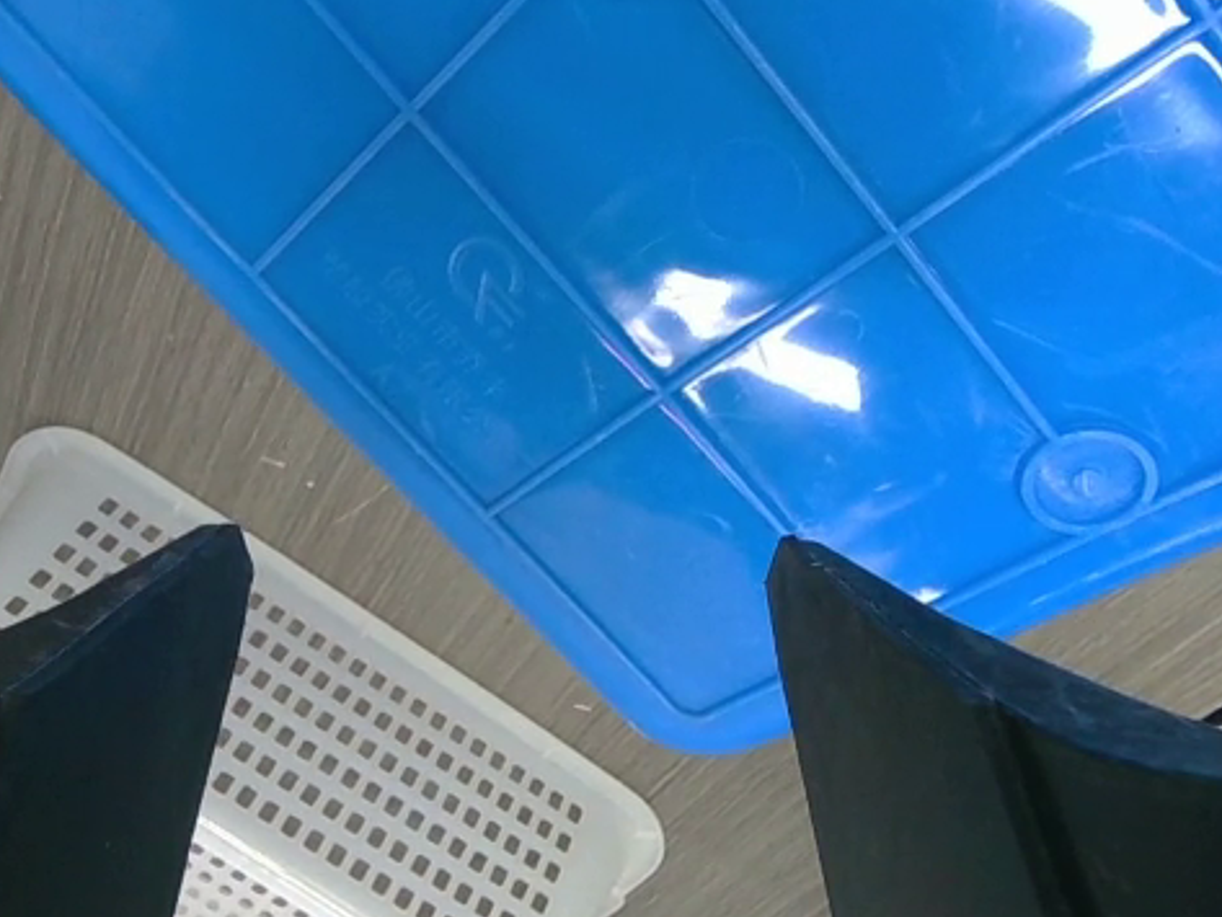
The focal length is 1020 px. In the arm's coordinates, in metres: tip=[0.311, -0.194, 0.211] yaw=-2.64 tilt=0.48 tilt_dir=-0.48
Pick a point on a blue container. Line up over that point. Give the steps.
Blue container: pixel (716, 182)
Where the gripper would land: (601, 367)
Gap right in the picture ≈ 0.019 m
Gap up in the picture ≈ 0.040 m
Picture right, in the arm's axes = (cos(yaw), sin(yaw)) = (cos(-2.64), sin(-2.64)) = (-0.877, -0.481)
Picture up, in the arm's axes = (-sin(yaw), cos(yaw)) = (0.481, -0.877)
Move = gap right × picture right + gap up × picture up = 0.019 × (-0.877, -0.481) + 0.040 × (0.481, -0.877) = (0.003, -0.044) m
Goal = tip + move = (0.311, -0.194) + (0.003, -0.044) = (0.314, -0.238) m
Distance to move = √(0.003² + (-0.044)²) = 0.044 m
Lined up before moving (within 0.02 m)? 0.044 ≥ 0.02, so no
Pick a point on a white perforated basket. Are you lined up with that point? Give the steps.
White perforated basket: pixel (406, 856)
Where the gripper would land: (601, 367)
Gap right in the picture ≈ -0.079 m
Gap up in the picture ≈ -0.250 m
Picture right, in the arm's axes = (cos(yaw), sin(yaw)) = (cos(-2.64), sin(-2.64)) = (-0.877, -0.481)
Picture up, in the arm's axes = (-sin(yaw), cos(yaw)) = (0.481, -0.877)
Move = gap right × picture right + gap up × picture up = -0.079 × (-0.877, -0.481) + (-0.250) × (0.481, -0.877) = (-0.051, 0.257) m
Goal = tip + move = (0.311, -0.194) + (-0.051, 0.257) = (0.260, 0.063) m
Distance to move = √((-0.051)² + 0.257²) = 0.262 m
Lined up (within 0.02 m)? 0.262 ≥ 0.02, so no
